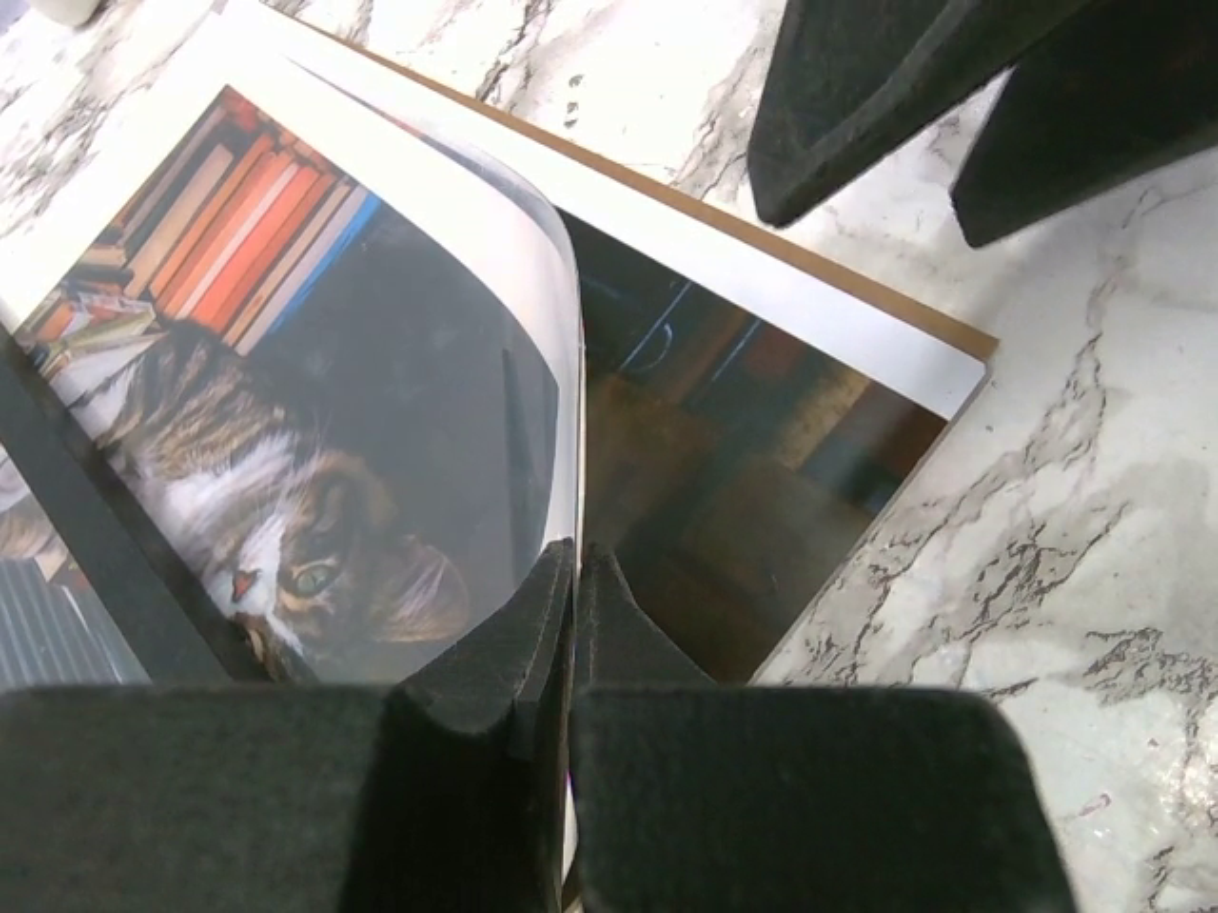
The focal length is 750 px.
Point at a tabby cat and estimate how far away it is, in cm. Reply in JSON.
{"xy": [294, 537], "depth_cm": 24.1}
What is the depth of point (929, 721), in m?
0.03
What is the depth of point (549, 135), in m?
0.26
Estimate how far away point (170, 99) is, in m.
0.36
